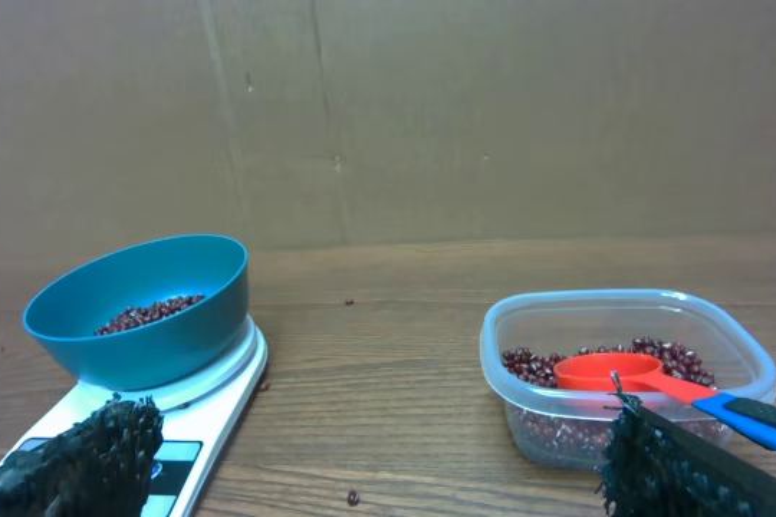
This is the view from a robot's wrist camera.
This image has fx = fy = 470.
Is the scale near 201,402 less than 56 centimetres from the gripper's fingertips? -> yes
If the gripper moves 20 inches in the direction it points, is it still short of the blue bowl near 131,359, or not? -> no
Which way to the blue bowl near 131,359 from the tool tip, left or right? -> left
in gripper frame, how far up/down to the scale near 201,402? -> 17.4 centimetres down
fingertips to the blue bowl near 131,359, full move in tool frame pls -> 17.5 centimetres left, 12.3 centimetres down, 18.3 centimetres forward
